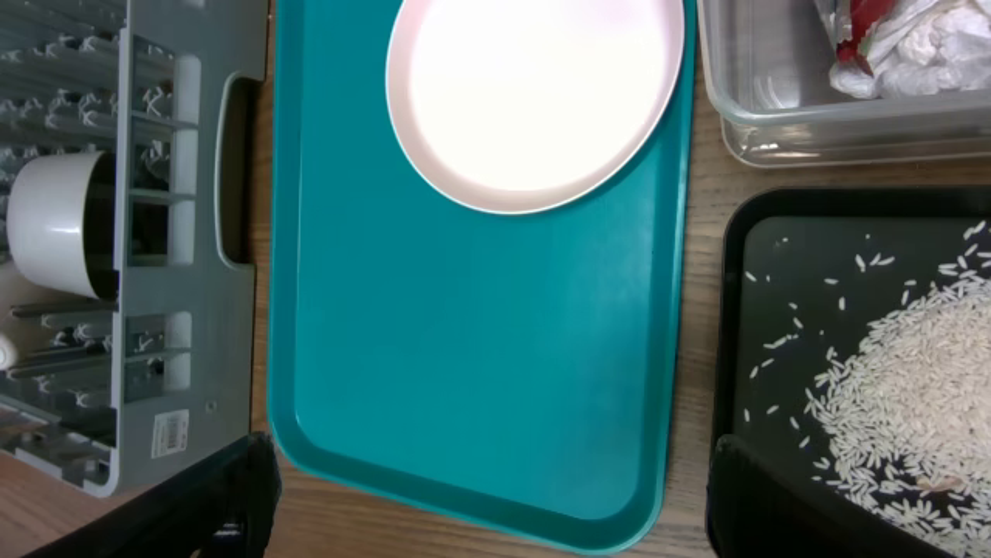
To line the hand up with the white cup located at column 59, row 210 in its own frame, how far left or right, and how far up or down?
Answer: 30.4 cm left / 3.1 cm down
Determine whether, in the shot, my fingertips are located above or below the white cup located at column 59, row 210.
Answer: below
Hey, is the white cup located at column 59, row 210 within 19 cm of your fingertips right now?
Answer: no
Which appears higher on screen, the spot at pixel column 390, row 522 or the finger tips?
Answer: the finger tips
